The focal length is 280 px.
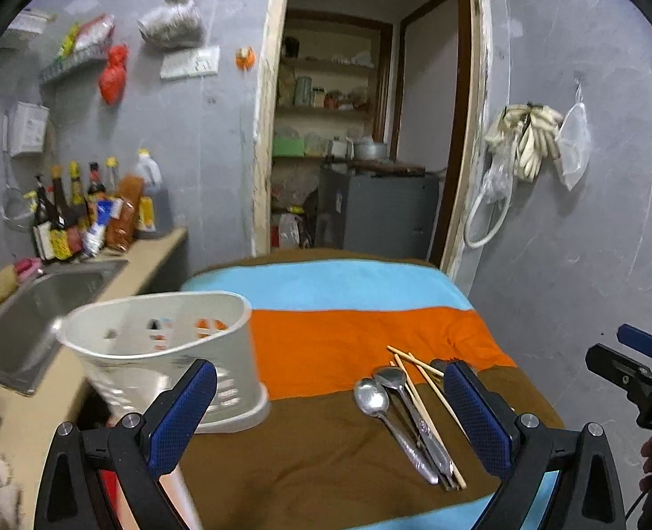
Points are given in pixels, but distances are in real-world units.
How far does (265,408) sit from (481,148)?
100.4 centimetres

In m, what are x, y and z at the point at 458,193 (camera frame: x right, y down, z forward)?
(0.491, -0.273, 0.922)

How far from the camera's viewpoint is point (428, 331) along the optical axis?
15.52 inches

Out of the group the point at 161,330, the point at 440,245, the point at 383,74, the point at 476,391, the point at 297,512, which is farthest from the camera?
the point at 383,74

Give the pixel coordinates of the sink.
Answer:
[27, 312]

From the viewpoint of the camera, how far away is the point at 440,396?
27.4cm

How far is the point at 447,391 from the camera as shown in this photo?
9.6cm

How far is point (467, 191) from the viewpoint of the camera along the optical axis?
2.878 ft

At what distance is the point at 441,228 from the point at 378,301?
72.8 cm

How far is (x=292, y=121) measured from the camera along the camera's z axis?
186.7 cm

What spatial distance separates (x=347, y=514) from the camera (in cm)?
15.1

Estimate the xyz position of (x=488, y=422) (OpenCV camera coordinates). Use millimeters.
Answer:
(50, 47, 63)

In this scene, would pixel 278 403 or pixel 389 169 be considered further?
pixel 389 169

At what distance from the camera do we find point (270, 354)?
32.3 cm

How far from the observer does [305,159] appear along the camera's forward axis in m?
1.983

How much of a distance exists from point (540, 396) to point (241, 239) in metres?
0.825

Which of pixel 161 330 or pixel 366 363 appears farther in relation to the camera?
pixel 366 363

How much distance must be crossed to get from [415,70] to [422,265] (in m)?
1.548
